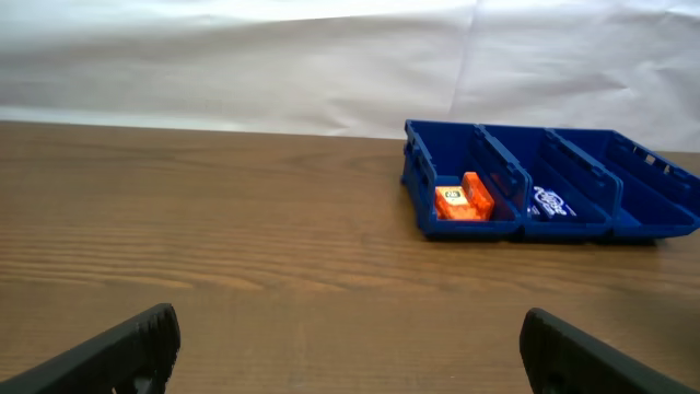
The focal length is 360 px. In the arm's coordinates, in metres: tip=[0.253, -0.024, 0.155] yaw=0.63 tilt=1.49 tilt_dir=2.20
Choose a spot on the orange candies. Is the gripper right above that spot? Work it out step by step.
Orange candies: at (463, 203)
Going straight down, the gripper lands: below the image
Offset right in the image ≈ 0.126 m
Offset up in the image ≈ 0.278 m
Image right, in the arm's axes = (cos(yaw), sin(yaw)) = (cos(0.63), sin(0.63)) = (0.808, 0.589)
Image up, in the arm's axes = (-sin(yaw), cos(yaw)) = (-0.589, 0.808)
Move = offset right × image right + offset up × image up = 0.126 × (0.808, 0.589) + 0.278 × (-0.589, 0.808) = (-0.062, 0.299) m
Goal = tip + move = (0.253, -0.024) + (-0.062, 0.299) = (0.191, 0.275) m
Distance to move = √((-0.062)² + 0.299²) = 0.305 m
Lined up (within 0.02 m)? 0.305 ≥ 0.02, so no
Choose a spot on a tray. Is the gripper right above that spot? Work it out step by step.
Tray: at (439, 228)
Going straight down, the gripper lands: below the image
Offset right in the image ≈ 0.094 m
Offset up in the image ≈ 0.238 m
Image right, in the arm's axes = (cos(yaw), sin(yaw)) = (cos(0.63), sin(0.63)) = (0.808, 0.589)
Image up, in the arm's axes = (-sin(yaw), cos(yaw)) = (-0.589, 0.808)
Move = offset right × image right + offset up × image up = 0.094 × (0.808, 0.589) + 0.238 × (-0.589, 0.808) = (-0.064, 0.248) m
Goal = tip + move = (0.253, -0.024) + (-0.064, 0.248) = (0.189, 0.224) m
Distance to move = √((-0.064)² + 0.248²) = 0.256 m
Lined up (within 0.02 m)? 0.256 ≥ 0.02, so no
